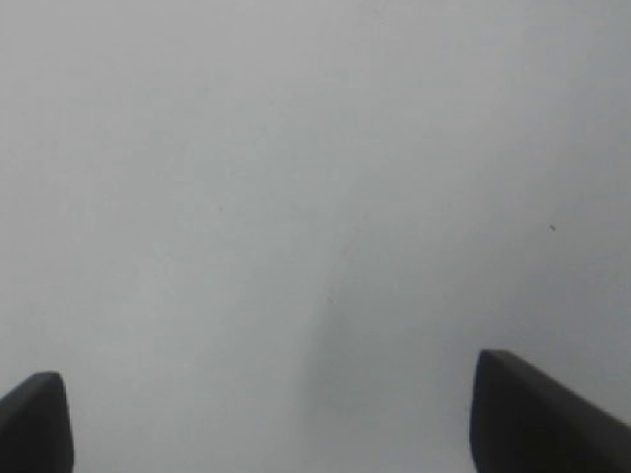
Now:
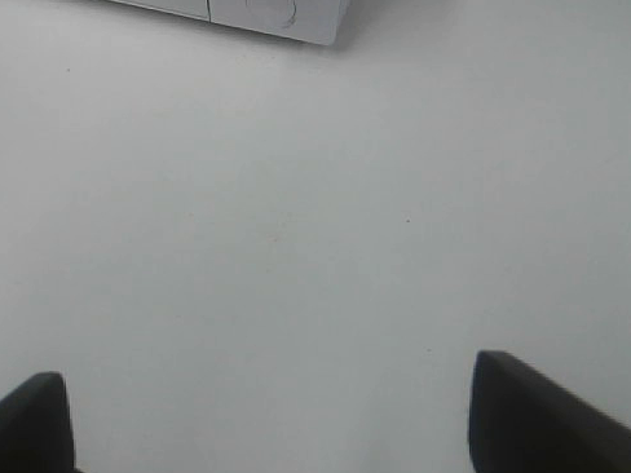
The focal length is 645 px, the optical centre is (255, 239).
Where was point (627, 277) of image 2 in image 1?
out of view
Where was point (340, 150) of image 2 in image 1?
[435, 99]
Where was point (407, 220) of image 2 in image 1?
[530, 219]
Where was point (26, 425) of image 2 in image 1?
on the gripper
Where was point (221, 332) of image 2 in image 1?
[248, 387]
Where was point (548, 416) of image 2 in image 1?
on the gripper
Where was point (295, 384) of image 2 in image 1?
[348, 466]
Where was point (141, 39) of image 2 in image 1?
out of view
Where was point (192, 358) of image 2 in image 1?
[207, 423]
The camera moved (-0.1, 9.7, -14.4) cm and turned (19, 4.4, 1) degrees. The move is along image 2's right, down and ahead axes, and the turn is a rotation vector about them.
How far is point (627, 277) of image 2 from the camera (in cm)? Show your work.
Match in image 1: out of view, so can't triangulate
Estimated depth ≈ 41.0 cm
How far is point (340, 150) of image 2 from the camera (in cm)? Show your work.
Match in image 1: (435, 99)
Lens distortion: small
Without the rotation = (435, 99) rotated by (-19, -4.4, -1) degrees = (379, 313)
Disparity in y = 313 - 150 = 163 px
Pixels from centre = 313 - 239 = 74 px
Depth = (focal length * move down - pixels from centre * move ahead) / disparity = (645 * 9.7 - 74 * (-14.4)) / 163 = (6256.5 - (-1065.6)) / 163 = 7322.1 / 163 = 44.9 cm
